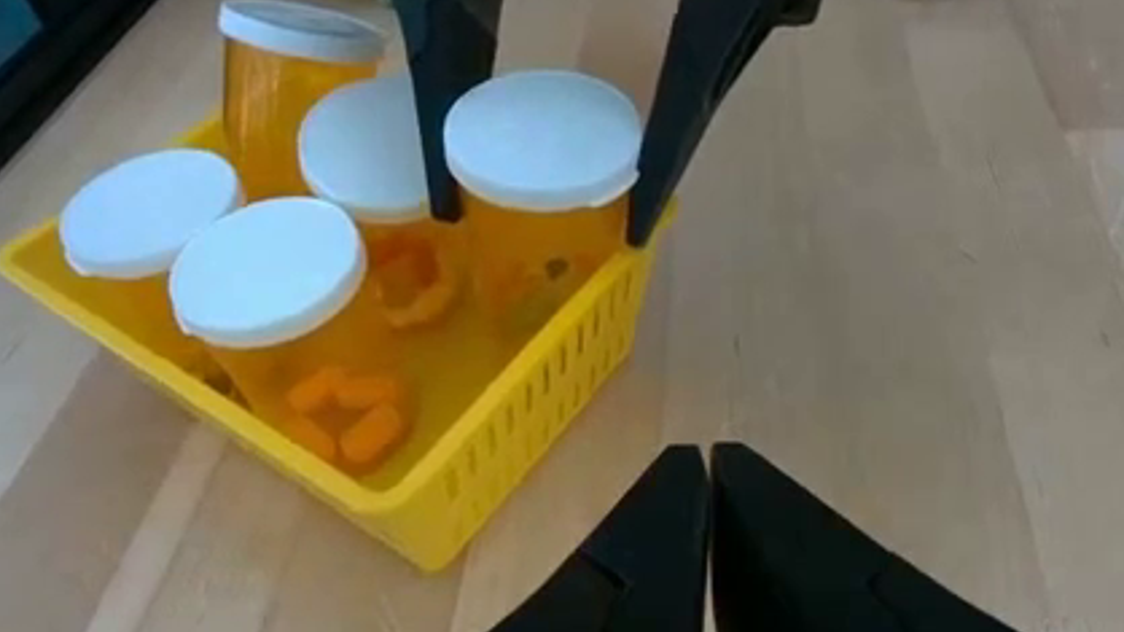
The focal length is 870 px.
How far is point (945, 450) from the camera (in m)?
0.23
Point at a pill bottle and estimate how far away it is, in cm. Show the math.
Location: (272, 289)
Opposite edges: (228, 369), (379, 313)
Span in the image = sqrt((379 - 228)^2 + (369 - 313)^2) = 161 px
Actual span: about 3.7 cm
Distance = focal length * actual span / span in the image = 870 * 3.7 / 161 = 20.0 cm
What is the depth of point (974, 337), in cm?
25.7
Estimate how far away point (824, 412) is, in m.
0.24
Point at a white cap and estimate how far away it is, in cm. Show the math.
Location: (541, 133)
Opposite edges: (445, 141), (638, 141)
Span in the image = 638 - 445 = 193 px
Actual span: about 4.4 cm
Distance = focal length * actual span / span in the image = 870 * 4.4 / 193 = 19.8 cm
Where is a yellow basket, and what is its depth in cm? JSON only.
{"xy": [420, 515], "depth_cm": 18.2}
